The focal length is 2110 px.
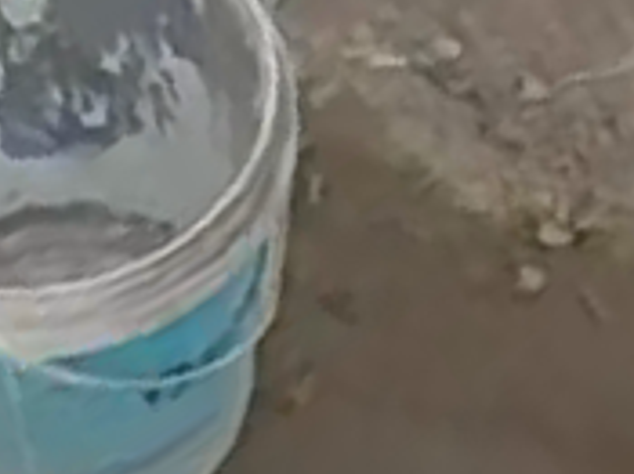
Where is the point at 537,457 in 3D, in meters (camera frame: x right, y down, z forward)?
(0.164, 0.164, 1.596)

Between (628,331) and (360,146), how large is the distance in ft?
0.86

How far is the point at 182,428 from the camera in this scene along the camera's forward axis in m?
1.50

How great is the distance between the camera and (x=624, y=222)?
170.7 cm

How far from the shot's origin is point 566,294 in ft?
5.48

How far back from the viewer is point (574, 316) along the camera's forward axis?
1656 mm

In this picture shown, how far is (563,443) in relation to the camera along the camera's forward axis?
160.1 cm

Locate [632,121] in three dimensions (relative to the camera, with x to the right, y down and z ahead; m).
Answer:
(0.261, -0.097, 1.766)

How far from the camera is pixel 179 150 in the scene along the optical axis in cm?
160.6

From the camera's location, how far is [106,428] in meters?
1.45

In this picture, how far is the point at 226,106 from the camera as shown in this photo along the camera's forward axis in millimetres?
1377

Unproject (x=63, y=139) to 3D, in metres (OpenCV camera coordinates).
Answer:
(-0.188, -0.072, 1.554)

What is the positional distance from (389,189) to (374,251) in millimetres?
59

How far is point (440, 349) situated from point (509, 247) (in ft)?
0.36

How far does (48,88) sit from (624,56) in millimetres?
551

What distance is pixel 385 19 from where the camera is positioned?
5.895 ft
